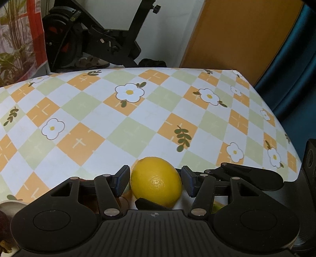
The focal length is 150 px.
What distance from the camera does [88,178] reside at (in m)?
0.173

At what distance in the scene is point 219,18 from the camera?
1.067 ft

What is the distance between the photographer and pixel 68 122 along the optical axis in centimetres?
20.9

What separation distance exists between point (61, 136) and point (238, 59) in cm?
57.3

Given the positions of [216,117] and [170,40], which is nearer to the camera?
[216,117]

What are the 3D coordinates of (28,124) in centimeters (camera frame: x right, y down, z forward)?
(-22.0, -1.6, 18.7)

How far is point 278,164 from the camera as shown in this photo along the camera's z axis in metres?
0.254

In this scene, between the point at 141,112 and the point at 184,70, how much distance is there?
0.200 meters

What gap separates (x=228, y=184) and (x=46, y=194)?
0.397 ft

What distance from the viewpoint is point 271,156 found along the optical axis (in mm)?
263

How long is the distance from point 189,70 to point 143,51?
837mm

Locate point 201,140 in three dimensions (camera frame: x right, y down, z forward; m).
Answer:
(0.081, 0.012, 0.244)

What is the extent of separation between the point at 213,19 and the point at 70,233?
53.7 centimetres

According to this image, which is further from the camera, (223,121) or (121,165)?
(223,121)

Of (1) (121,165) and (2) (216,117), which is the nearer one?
(1) (121,165)

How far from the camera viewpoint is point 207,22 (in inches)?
13.69

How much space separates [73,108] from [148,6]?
68.8cm

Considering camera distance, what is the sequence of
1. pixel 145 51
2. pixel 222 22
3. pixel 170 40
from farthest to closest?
pixel 145 51, pixel 170 40, pixel 222 22

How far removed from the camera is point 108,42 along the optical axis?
0.594 metres

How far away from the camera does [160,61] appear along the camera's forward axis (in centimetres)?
108.1

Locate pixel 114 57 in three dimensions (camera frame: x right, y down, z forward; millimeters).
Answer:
(-252, -477, 826)

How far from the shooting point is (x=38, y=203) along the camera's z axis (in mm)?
53

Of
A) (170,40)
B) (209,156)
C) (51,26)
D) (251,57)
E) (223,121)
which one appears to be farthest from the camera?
(170,40)
